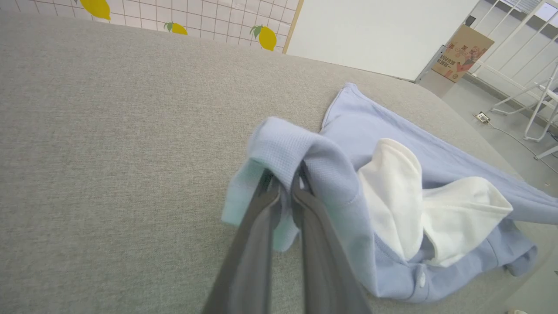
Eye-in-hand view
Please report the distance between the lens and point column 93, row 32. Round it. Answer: 27 centimetres.
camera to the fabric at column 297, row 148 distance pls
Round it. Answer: 9 centimetres.
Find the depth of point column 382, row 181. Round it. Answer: 18 centimetres.
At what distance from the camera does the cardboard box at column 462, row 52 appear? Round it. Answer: 229 centimetres.
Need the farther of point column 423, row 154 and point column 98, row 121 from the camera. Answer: Point column 423, row 154.
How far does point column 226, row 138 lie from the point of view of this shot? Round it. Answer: 22 centimetres.
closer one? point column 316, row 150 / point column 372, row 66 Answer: Point column 316, row 150.
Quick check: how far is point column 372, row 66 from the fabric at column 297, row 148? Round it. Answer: 143 centimetres.
